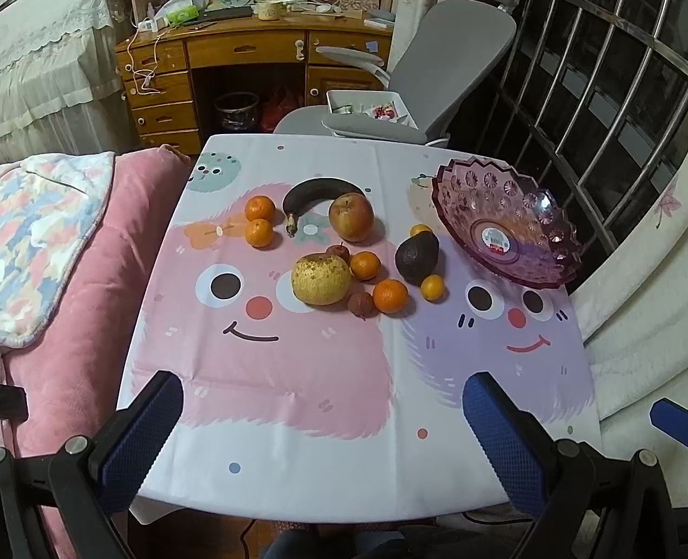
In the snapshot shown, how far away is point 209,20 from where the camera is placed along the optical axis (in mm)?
1009

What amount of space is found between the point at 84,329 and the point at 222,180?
15.38 inches

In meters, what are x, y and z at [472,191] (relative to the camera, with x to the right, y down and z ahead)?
(0.229, -0.154, 0.547)

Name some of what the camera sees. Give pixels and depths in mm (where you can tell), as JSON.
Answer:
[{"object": "dark avocado", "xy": [416, 257], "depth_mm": 429}, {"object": "yellow pear", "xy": [321, 279], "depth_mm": 385}, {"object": "empty purple glass bowl", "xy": [505, 222]}, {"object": "cartoon tablecloth", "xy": [321, 389], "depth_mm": 366}, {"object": "red apple", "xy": [351, 217], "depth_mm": 450}, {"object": "dark banana", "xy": [315, 194], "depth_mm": 514}]

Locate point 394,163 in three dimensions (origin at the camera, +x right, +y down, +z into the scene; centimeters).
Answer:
(9.9, -22.2, 61.0)

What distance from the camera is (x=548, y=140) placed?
26.09 inches

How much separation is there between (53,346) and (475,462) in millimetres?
721

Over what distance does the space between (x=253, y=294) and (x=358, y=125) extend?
427 millimetres

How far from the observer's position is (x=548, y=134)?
667 millimetres

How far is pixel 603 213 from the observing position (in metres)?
0.526

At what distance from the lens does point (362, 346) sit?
1.315ft

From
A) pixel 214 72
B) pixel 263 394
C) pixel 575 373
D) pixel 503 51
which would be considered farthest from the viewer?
pixel 214 72

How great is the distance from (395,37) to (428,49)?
0.256m

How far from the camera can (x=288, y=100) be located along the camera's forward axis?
57.05 inches

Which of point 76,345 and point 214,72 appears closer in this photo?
point 76,345

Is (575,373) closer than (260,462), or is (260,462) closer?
(260,462)

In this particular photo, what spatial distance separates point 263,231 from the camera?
44.7 cm

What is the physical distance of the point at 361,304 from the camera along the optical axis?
0.408m
